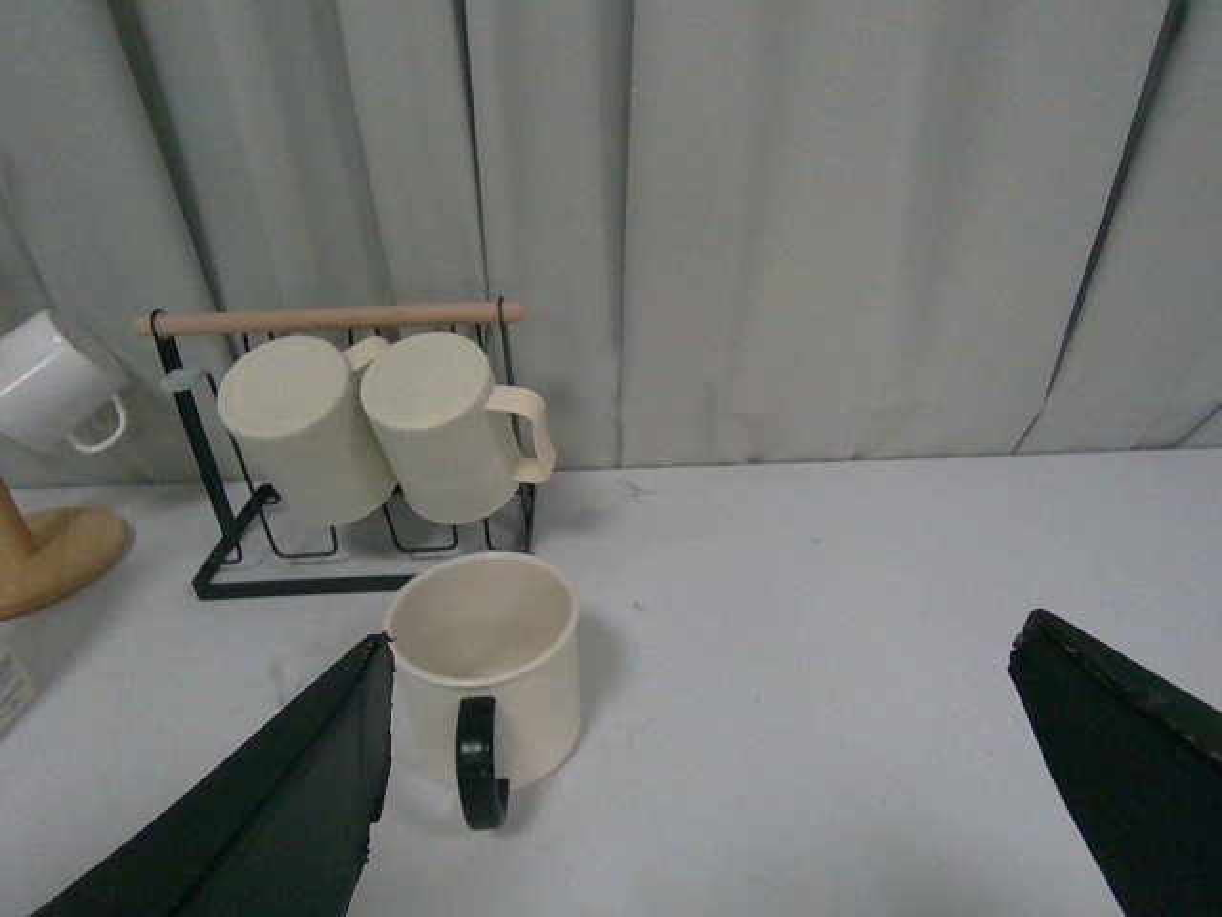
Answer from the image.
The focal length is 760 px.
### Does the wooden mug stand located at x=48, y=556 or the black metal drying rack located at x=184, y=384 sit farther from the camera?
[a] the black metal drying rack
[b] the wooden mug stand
b

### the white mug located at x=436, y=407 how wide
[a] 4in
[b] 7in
a

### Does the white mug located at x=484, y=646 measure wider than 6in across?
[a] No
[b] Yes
a

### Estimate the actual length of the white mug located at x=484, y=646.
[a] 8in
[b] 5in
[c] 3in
b

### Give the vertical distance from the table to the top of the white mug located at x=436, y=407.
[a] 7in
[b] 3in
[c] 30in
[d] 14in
a

